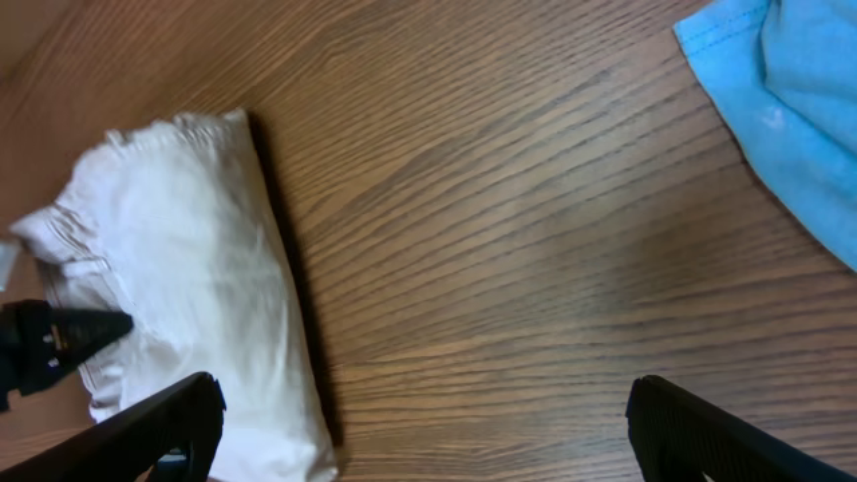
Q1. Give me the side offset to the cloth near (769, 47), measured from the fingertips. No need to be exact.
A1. Estimate: 14 cm to the right.

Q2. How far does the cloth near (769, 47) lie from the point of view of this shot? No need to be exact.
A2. Roughly 18 cm from the viewpoint.

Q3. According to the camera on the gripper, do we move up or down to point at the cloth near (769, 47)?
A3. Up, toward the cloth near (769, 47).

